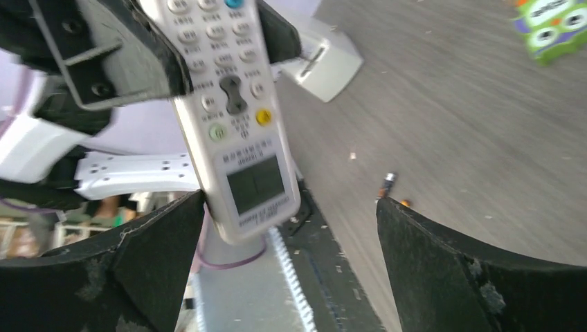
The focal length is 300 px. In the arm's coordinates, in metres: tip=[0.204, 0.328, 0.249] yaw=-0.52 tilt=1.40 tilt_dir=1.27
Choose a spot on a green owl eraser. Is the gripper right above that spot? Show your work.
Green owl eraser: pixel (551, 22)
Where the gripper would land: (487, 245)
Gap right in the image ≈ 0.104 m
Gap up in the image ≈ 0.175 m
Image right, in the arm's axes = (cos(yaw), sin(yaw)) = (cos(-0.52), sin(-0.52)) = (0.868, -0.497)
Image up, in the arm's axes = (-sin(yaw), cos(yaw)) = (0.497, 0.868)
Move = gap right × image right + gap up × image up = 0.104 × (0.868, -0.497) + 0.175 × (0.497, 0.868) = (0.177, 0.100) m
New position = tip + move = (0.204, 0.328) + (0.177, 0.100) = (0.381, 0.428) m
Length of the move = √(0.177² + 0.100²) = 0.203 m
Lined up (within 0.02 m)? 0.203 ≥ 0.02, so no
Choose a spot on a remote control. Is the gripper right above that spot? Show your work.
Remote control: pixel (229, 114)
Where the gripper would land: (487, 245)
Gap right in the image ≈ 0.010 m, ignoring height (the point only appears left of the landing spot because of the viewpoint)
Gap up in the image ≈ 0.030 m
Image right, in the arm's axes = (cos(yaw), sin(yaw)) = (cos(-0.52), sin(-0.52)) = (0.868, -0.497)
Image up, in the arm's axes = (-sin(yaw), cos(yaw)) = (0.497, 0.868)
Move = gap right × image right + gap up × image up = 0.010 × (0.868, -0.497) + 0.030 × (0.497, 0.868) = (0.024, 0.021) m
New position = tip + move = (0.204, 0.328) + (0.024, 0.021) = (0.228, 0.349) m
Length of the move = √(0.024² + 0.021²) = 0.032 m
Lined up (within 0.02 m)? 0.032 ≥ 0.02, so no
